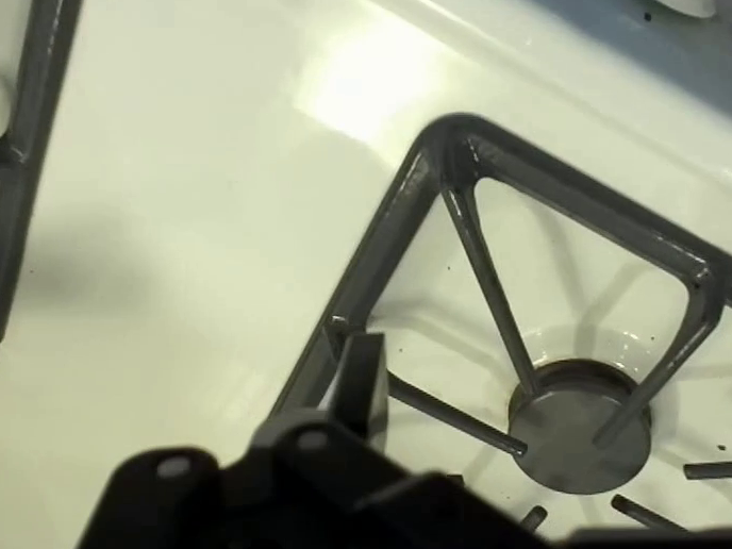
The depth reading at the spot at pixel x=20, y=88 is 0.34 m.
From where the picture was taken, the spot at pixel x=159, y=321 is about 0.39 m away.
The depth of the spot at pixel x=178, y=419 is 0.42 m.
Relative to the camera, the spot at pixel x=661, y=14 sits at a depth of 0.31 m.
